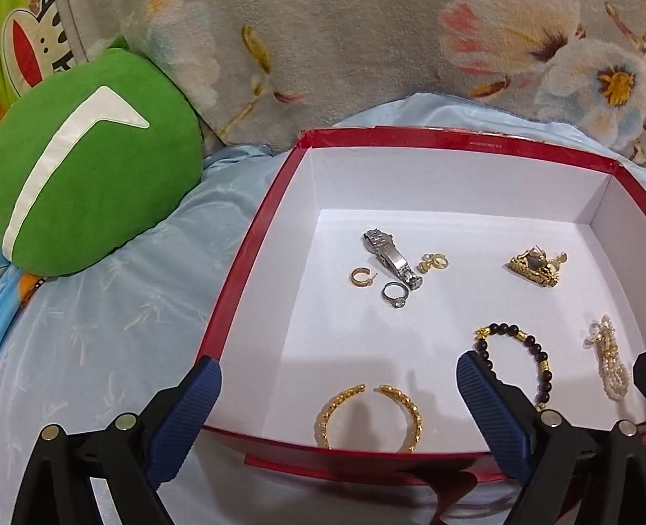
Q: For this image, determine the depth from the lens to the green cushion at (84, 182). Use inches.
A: 11.1 inches.
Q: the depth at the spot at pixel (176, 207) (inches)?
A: 15.2 inches.
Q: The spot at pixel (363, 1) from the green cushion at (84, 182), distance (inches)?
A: 14.9 inches.
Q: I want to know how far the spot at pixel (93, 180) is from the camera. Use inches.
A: 11.4 inches.
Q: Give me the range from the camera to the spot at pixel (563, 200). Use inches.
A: 9.8 inches.
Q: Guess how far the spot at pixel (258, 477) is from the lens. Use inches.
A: 5.9 inches.
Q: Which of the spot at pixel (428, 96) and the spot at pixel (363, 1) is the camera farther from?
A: The spot at pixel (428, 96).
